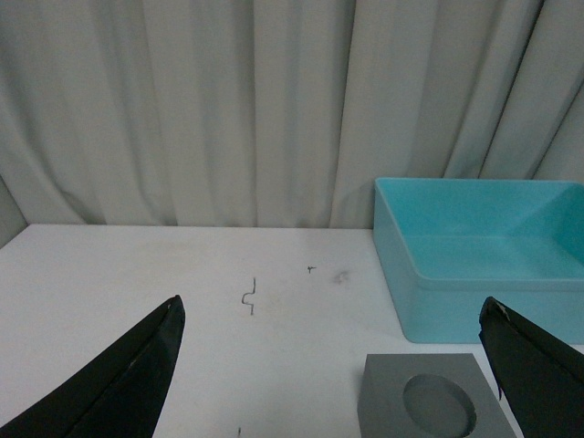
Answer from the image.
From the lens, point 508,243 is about 0.58 m away.
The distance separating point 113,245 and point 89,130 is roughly 0.18 m.
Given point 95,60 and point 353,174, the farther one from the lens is point 353,174.
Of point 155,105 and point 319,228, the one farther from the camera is point 319,228.
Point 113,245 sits 0.57 m from the camera.
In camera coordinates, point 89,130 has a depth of 0.50 m.
